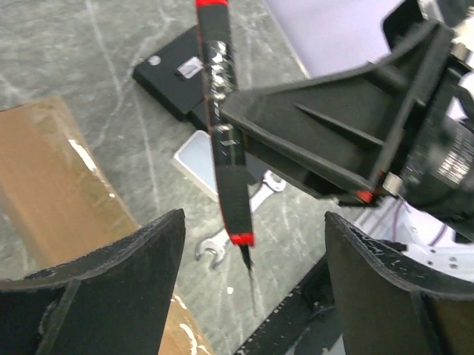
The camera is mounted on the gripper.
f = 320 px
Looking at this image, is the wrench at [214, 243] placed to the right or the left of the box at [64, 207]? right
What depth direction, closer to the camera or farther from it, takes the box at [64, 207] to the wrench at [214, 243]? farther
